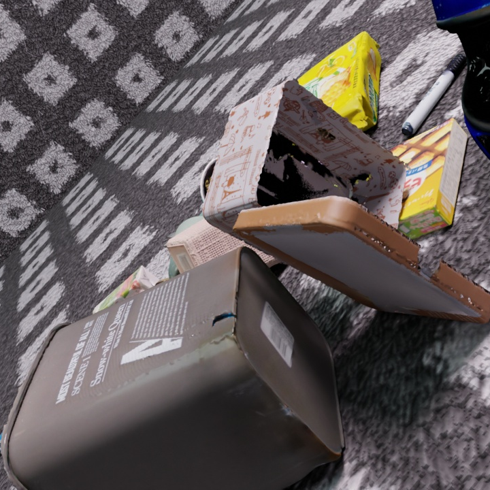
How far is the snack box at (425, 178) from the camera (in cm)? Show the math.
Edge pixels: (429, 129), (438, 230)
Real span: about 10.5 cm
Apparent span = sqrt((438 - 429)^2 + (230 - 129)^2) = 101 px
Focal length: about 620 px
Distance from the camera = focal length * real span / apparent span = 620 * 10.5 / 101 = 64.5 cm
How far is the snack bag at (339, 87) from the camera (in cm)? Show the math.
Edge pixels: (309, 92), (376, 41)
Real span: about 12.5 cm
Apparent span = sqrt((376 - 309)^2 + (92 - 41)^2) = 84 px
Distance from the camera = focal length * real span / apparent span = 620 * 12.5 / 84 = 92.3 cm
